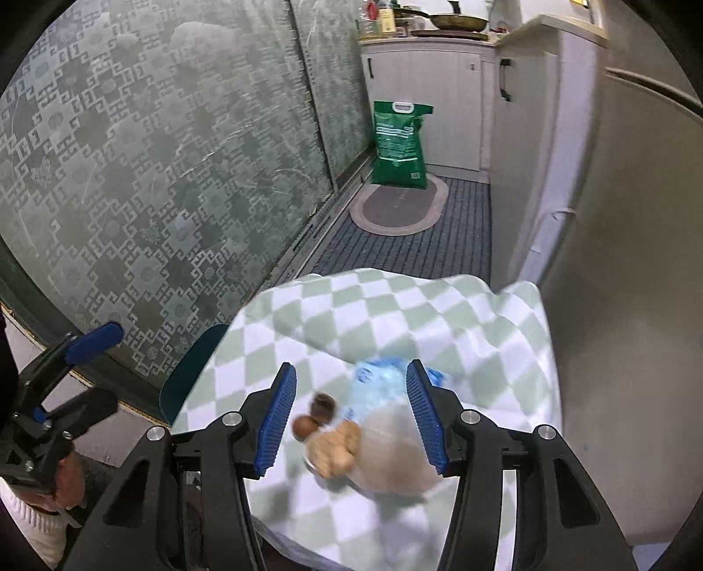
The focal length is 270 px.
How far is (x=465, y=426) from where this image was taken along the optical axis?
70mm

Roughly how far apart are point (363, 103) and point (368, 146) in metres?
0.25

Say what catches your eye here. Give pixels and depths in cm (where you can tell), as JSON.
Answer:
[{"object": "green-and-white checked cloth", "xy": [307, 307], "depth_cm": 24.7}, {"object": "blue-and-white plastic wrapper", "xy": [377, 387], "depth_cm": 17.7}, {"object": "frosted patterned glass door", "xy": [154, 175]}, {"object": "clear bag", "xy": [395, 452]}, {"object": "teal bin", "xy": [193, 364], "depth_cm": 45.3}]

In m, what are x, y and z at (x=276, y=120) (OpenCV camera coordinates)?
(-0.207, -0.490, 0.615)

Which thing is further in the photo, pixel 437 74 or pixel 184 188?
pixel 437 74

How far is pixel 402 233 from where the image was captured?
99.0 centimetres

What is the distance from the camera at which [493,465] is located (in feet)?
0.17

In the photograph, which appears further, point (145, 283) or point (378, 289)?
point (145, 283)

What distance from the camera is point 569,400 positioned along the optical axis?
22.2 centimetres

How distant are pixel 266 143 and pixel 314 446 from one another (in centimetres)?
71.4

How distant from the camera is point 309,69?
0.65m

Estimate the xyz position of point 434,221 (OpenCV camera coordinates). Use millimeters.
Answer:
(333, -300, 1012)

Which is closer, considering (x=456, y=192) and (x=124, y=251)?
(x=124, y=251)

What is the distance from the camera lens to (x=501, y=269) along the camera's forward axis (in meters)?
0.58

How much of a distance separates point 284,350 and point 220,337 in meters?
0.32

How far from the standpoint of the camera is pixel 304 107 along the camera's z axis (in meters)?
0.70

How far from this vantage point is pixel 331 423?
0.19 meters

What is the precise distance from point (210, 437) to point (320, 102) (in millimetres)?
1058
